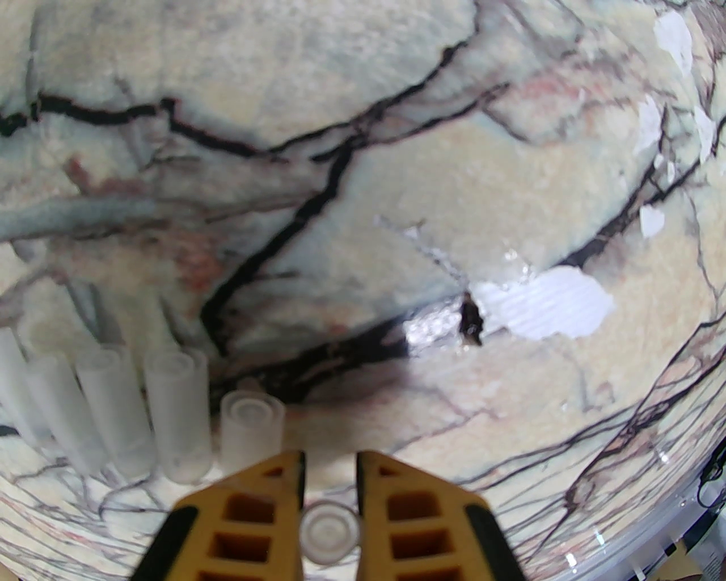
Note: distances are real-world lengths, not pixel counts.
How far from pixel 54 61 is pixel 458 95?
9.5 cm

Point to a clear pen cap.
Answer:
(329, 534)

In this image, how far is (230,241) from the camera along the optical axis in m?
0.077

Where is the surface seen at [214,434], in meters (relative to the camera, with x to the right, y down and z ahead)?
(-0.031, 0.042, 0.093)

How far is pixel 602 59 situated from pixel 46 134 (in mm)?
143

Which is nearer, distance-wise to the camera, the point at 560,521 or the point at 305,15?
the point at 305,15

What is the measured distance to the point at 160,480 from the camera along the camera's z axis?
0.101 meters

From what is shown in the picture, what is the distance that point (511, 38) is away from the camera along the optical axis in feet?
0.212

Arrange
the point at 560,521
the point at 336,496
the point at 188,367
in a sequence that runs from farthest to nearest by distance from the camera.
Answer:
the point at 560,521 → the point at 336,496 → the point at 188,367

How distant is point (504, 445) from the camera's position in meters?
0.103

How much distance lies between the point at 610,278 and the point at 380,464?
0.269 ft

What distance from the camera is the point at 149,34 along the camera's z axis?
6.1 centimetres

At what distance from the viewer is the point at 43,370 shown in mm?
81

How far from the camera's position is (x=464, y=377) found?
0.092 meters

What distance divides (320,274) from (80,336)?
0.066 metres

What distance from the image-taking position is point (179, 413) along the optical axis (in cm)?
8.7

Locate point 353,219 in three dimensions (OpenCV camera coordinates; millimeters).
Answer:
(5, -12, 77)
